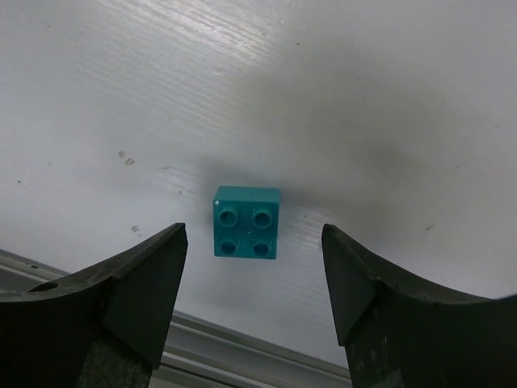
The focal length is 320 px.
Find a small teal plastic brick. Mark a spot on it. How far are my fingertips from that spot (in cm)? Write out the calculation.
Where the fingertips would meet: at (253, 232), depth ≈ 14.9 cm
Small teal plastic brick: at (246, 221), depth ≈ 15.0 cm
Forward = object depth - fingertip depth = 15.0 - 14.9 = 0.1 cm
Right of the fingertips ≈ -0.3 cm
Down from the fingertips ≈ -0.5 cm
Straight-line distance = √(forward² + right² + down²) = √(0.1² + (-0.3)² + (-0.5)²) = 0.6 cm
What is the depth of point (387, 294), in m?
0.074
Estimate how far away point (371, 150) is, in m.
0.155
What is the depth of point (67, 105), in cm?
15.2
